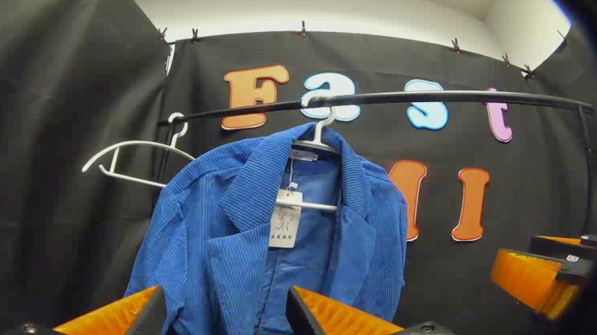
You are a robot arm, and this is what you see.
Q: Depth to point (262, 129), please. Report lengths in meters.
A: I'd say 0.904 meters.
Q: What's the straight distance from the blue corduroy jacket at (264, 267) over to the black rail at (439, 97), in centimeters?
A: They're about 34.1 centimeters apart.
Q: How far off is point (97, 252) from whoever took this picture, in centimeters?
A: Point (97, 252) sits about 59.0 centimeters away.
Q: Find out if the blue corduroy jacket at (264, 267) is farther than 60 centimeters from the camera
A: no
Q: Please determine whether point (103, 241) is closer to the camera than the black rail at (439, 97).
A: no
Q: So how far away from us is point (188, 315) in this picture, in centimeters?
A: Approximately 22.8 centimeters.
